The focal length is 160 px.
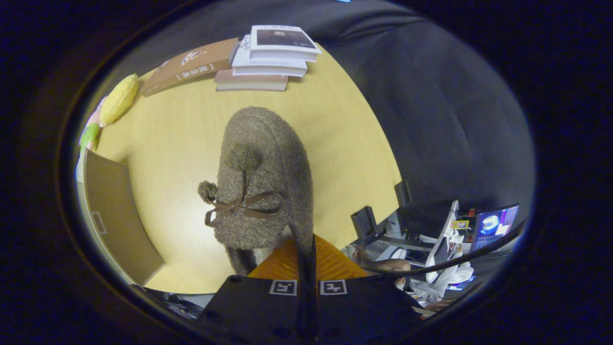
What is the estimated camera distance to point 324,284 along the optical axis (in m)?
0.062

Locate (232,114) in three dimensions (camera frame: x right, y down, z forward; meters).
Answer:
(-0.165, -0.157, 0.278)

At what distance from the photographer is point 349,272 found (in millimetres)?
76

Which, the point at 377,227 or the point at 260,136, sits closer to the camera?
the point at 260,136

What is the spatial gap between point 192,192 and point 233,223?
212mm

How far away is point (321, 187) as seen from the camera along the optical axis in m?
0.316

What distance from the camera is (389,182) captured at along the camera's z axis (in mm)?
387

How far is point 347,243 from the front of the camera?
0.315 m

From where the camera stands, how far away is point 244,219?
0.093m

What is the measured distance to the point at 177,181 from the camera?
0.715ft

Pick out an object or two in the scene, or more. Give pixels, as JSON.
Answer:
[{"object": "brown book", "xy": [188, 67]}]

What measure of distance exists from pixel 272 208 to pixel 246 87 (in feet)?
1.131

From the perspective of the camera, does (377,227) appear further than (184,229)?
Yes

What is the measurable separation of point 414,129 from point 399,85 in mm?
292

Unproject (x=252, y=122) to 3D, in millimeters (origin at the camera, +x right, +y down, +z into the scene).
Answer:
(-45, -50, 110)

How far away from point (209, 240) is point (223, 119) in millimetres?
275

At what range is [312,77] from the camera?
37.1 centimetres

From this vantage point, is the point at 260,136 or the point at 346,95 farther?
the point at 346,95
